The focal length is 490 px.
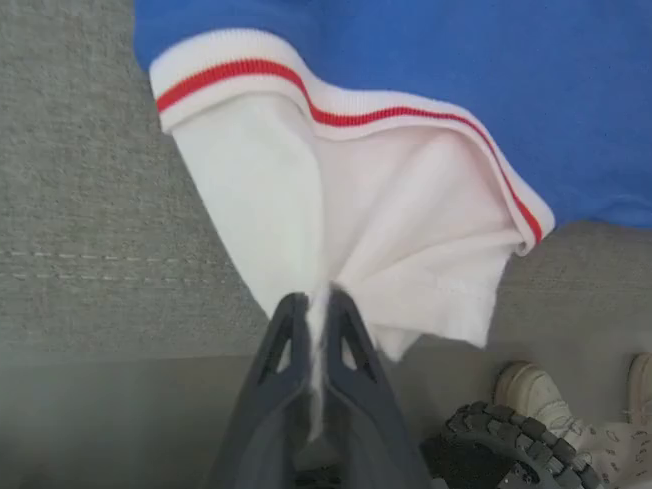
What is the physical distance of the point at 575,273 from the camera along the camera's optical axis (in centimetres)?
25.9

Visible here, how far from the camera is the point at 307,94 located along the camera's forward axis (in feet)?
0.469

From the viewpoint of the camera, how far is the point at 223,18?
0.131 m

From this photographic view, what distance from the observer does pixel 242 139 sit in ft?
0.428

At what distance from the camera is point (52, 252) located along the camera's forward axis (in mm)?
149

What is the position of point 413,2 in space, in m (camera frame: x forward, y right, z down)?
(0.175, 0.031, -0.087)

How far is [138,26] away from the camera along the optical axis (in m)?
0.136

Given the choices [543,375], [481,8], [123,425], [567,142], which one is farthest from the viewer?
[543,375]

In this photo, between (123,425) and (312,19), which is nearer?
(312,19)

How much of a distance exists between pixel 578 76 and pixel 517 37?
0.042 m

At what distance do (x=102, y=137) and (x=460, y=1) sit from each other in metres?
0.138

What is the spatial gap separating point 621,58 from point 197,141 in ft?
0.717

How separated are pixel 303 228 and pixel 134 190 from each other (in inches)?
2.43

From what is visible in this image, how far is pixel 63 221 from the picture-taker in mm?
148

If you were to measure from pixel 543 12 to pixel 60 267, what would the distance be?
0.214 m

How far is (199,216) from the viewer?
16.4 cm

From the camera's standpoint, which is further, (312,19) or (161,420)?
(161,420)

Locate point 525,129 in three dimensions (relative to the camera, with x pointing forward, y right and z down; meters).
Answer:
(0.204, 0.083, -0.048)

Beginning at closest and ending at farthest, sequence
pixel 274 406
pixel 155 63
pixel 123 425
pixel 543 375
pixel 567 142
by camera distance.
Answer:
pixel 274 406
pixel 155 63
pixel 567 142
pixel 123 425
pixel 543 375

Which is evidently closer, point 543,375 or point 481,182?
point 481,182

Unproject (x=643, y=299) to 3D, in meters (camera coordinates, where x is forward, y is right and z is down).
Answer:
(0.293, 0.190, 0.033)

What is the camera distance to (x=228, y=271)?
0.573 feet
